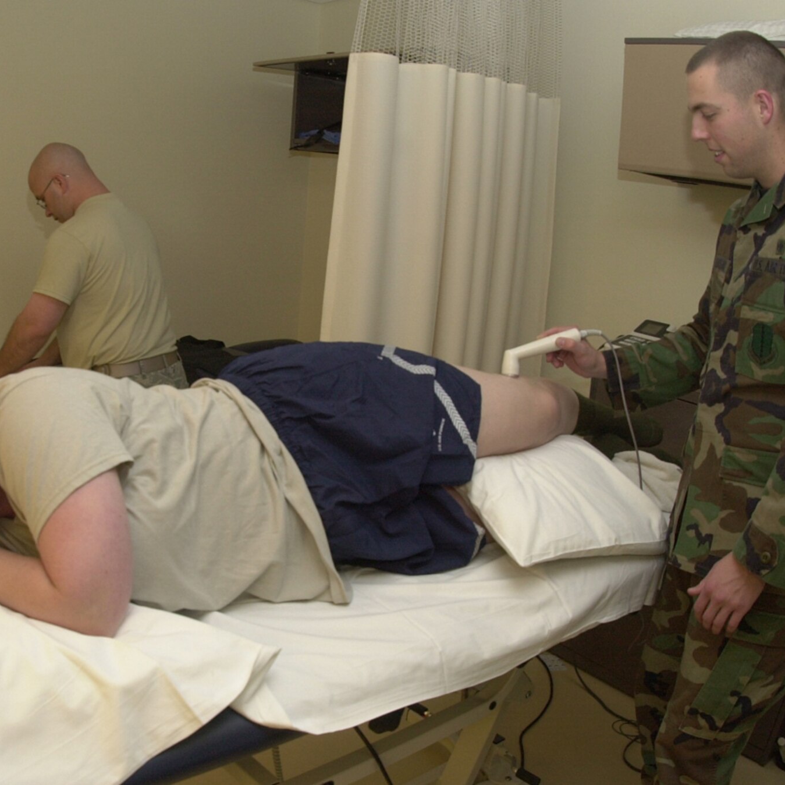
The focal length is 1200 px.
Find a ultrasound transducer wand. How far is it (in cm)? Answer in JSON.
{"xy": [540, 348], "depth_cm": 260.2}
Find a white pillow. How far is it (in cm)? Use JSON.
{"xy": [564, 503], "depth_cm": 245.5}
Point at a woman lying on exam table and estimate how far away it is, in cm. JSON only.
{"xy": [167, 483], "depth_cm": 214.6}
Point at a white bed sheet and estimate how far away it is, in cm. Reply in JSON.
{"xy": [184, 666], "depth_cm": 194.4}
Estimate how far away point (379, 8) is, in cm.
291.9
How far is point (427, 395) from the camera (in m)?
2.440
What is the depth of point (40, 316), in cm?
369.5
